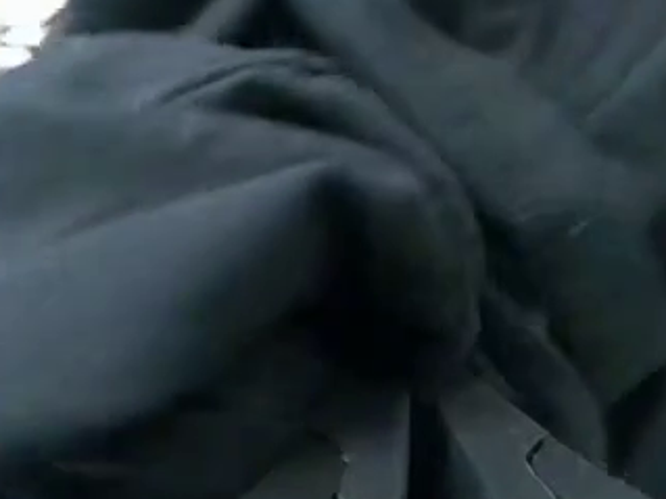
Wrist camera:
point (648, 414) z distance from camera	13 centimeters.
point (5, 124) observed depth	9 centimeters.
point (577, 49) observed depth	13 centimeters.
